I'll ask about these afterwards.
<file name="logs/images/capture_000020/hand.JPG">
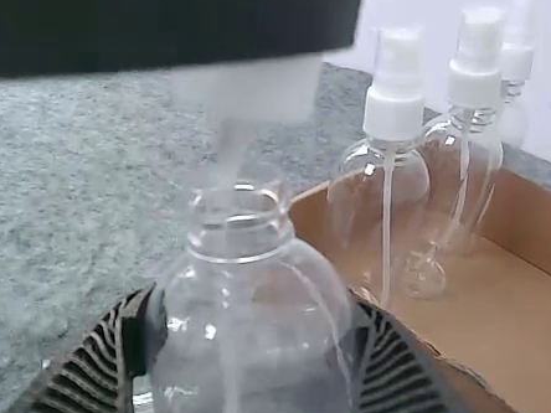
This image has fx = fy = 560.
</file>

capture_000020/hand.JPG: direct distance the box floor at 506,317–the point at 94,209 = 9.5 in.
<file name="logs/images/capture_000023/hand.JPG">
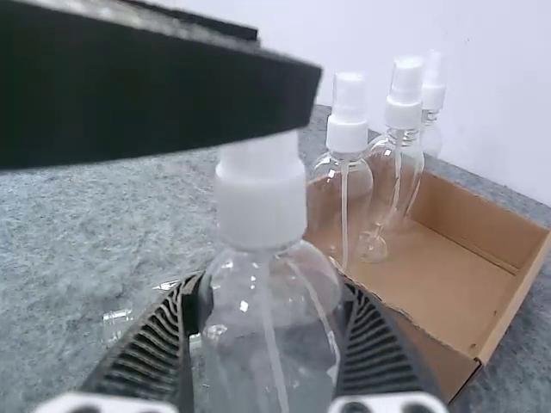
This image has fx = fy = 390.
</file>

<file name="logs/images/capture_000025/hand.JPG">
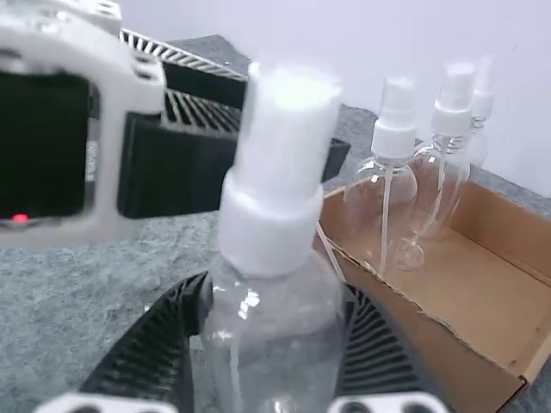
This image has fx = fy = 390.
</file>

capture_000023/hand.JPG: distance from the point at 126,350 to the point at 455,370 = 6.7 in.
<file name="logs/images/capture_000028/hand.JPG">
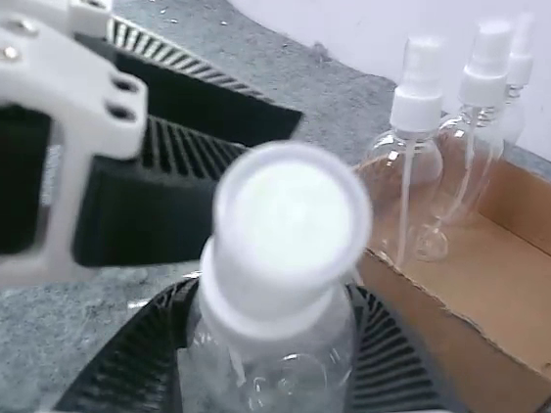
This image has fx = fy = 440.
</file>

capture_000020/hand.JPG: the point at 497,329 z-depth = 11.8 in.
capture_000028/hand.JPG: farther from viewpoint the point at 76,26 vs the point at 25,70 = The point at 76,26.
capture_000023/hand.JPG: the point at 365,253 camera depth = 12.4 in.
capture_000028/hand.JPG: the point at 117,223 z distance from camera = 3.4 in.
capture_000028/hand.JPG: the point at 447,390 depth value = 3.3 in.
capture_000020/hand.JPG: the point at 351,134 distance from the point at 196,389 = 13.9 in.
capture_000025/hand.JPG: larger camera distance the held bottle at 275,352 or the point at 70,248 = The point at 70,248.
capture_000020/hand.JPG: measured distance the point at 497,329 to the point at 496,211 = 3.2 in.
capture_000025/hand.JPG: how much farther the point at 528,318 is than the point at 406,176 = 2.2 in.
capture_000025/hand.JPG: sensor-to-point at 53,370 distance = 8.1 in.
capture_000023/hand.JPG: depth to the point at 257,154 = 3.6 in.
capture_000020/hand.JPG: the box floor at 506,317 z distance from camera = 12.0 in.
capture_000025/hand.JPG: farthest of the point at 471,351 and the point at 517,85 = The point at 517,85.
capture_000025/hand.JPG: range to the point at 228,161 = 3.8 in.
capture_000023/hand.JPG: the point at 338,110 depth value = 8.2 in.
